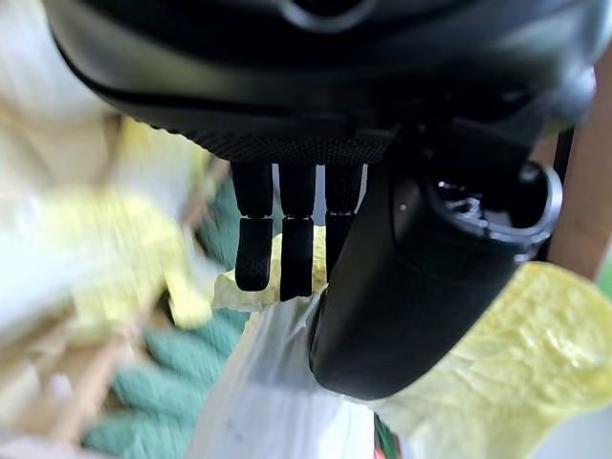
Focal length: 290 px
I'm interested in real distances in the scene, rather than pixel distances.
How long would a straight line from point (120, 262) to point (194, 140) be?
Close to 0.219 metres.
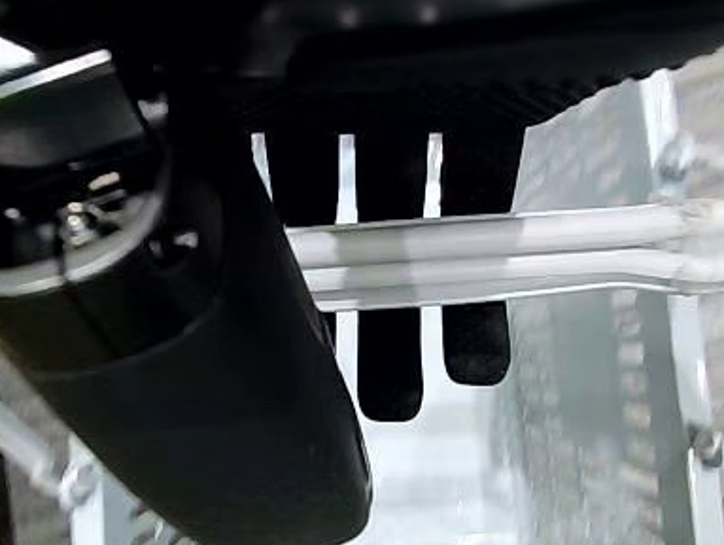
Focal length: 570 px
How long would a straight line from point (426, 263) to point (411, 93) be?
Close to 0.052 metres.
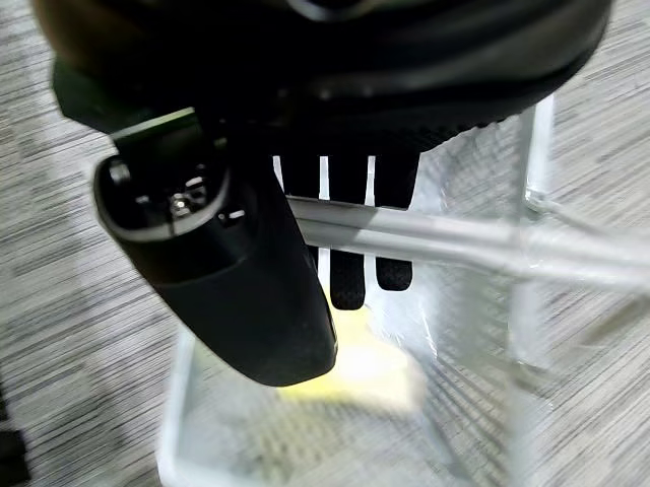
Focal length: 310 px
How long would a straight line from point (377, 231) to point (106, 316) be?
Close to 0.694 metres.
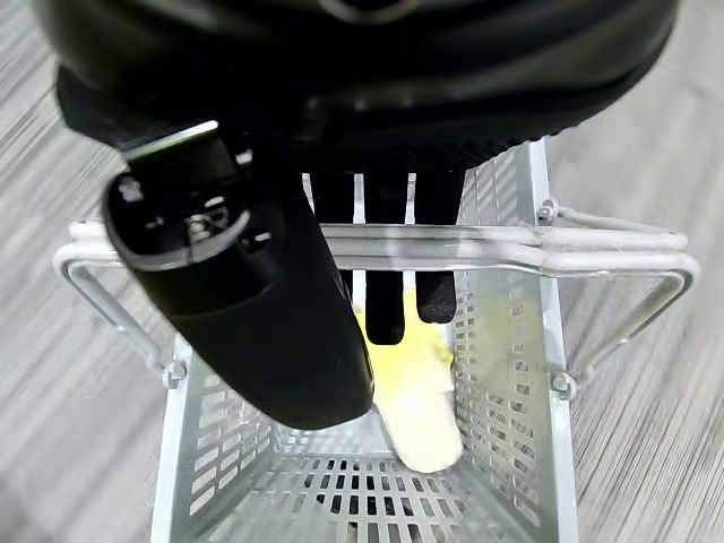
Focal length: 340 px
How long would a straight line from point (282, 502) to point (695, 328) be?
Close to 0.699 metres.
